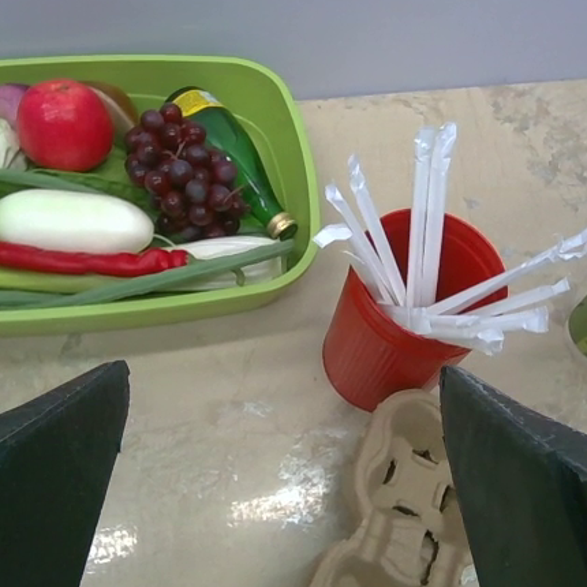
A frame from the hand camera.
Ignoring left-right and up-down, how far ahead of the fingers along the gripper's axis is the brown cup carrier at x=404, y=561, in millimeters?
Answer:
12 mm
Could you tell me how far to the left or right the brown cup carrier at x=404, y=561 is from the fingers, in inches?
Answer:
2.6 in right
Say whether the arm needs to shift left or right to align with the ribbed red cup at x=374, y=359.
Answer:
right
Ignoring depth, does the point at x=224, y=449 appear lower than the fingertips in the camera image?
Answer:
yes
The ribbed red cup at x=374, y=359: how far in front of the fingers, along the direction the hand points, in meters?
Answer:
0.134 m
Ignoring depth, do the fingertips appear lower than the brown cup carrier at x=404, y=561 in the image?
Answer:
no
